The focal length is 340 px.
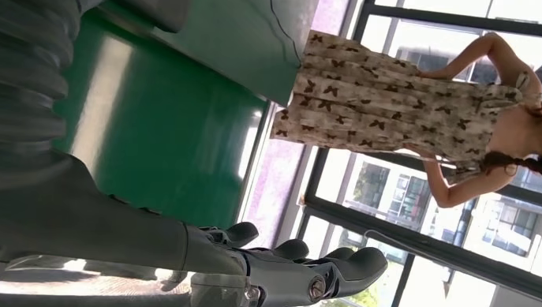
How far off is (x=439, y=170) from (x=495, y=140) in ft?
0.67

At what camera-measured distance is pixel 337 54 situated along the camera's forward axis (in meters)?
1.13

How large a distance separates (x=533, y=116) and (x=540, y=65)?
179.8cm

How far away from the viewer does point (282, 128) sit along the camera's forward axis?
1215 mm

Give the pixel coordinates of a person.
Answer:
[434,117]

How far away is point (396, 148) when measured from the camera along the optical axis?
1.11 metres

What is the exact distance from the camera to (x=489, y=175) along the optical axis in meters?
0.97

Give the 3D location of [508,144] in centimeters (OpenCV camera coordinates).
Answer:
(69.6, -2.6, 94.3)

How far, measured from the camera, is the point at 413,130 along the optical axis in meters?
1.06

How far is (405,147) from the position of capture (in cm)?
109.8

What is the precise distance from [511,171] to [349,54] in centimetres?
61.2

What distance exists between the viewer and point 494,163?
0.97 m

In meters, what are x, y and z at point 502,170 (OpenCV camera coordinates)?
(0.680, 0.049, 0.943)

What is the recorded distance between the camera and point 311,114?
3.796 feet
